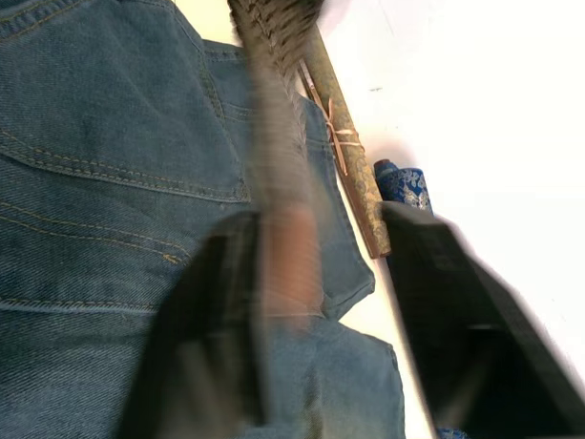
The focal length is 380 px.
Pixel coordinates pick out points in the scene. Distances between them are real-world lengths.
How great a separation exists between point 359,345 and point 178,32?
0.31 m

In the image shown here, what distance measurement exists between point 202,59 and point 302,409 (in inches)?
11.06

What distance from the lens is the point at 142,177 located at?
0.706 feet

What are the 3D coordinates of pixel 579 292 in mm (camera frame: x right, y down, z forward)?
(353, 90, 455)

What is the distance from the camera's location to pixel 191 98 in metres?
0.28

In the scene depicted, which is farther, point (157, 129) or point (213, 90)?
point (213, 90)

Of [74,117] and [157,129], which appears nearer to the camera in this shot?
[74,117]

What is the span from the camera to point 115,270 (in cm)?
17.6

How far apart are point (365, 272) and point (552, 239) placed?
253mm

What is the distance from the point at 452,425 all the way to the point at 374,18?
2.328 ft

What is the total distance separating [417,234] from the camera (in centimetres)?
7.8

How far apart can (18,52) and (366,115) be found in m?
0.53

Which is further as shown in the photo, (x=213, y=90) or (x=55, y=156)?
(x=213, y=90)

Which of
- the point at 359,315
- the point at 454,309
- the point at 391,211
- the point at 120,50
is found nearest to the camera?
the point at 454,309

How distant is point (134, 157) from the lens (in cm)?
21.5

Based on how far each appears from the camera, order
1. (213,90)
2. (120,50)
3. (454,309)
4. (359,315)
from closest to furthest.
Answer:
1. (454,309)
2. (120,50)
3. (213,90)
4. (359,315)

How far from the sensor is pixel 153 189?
0.22 m

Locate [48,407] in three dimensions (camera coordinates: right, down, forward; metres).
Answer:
(-0.087, 0.067, 0.131)

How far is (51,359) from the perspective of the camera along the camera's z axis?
138 mm

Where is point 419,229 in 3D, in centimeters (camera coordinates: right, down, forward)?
(2.7, 0.2, 7.9)

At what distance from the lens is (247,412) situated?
0.07m

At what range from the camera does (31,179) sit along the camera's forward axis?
0.16 metres

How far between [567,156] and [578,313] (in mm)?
199
